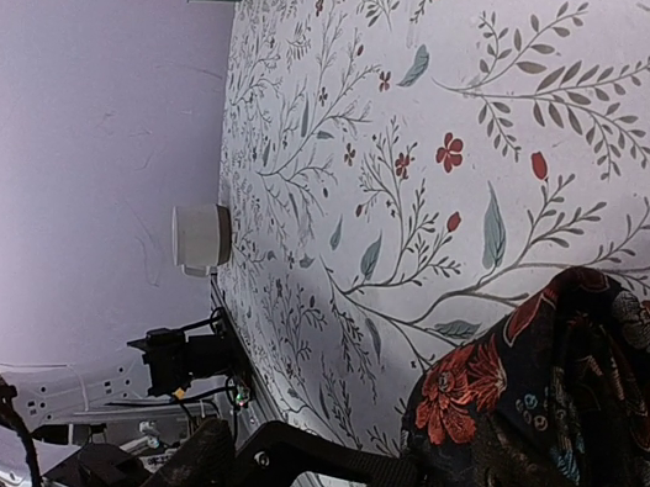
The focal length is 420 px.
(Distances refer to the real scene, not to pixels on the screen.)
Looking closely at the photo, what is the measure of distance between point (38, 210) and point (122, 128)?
212 millimetres

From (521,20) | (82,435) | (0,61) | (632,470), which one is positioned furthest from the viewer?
(82,435)

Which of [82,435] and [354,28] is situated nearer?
[354,28]

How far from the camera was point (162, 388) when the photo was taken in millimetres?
517

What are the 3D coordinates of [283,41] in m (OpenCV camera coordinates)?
(-0.042, -0.192, 0.369)

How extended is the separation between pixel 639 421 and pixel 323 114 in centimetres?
26.0

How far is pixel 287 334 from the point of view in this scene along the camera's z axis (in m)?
0.375

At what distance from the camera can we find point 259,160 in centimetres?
44.7

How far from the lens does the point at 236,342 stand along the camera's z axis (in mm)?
580

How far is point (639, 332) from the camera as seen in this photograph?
0.087 metres

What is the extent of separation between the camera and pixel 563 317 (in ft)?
0.300

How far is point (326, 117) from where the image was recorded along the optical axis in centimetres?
28.3

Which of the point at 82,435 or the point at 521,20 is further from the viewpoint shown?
the point at 82,435

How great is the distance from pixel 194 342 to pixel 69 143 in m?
0.403

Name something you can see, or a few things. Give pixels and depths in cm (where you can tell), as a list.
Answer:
- tie [581, 409]
- white cup [201, 237]: 58.8 cm

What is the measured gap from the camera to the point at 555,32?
0.112m

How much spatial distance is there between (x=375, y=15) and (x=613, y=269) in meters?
0.189

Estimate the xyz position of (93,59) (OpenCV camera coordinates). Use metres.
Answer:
(-0.402, -0.306, 0.599)
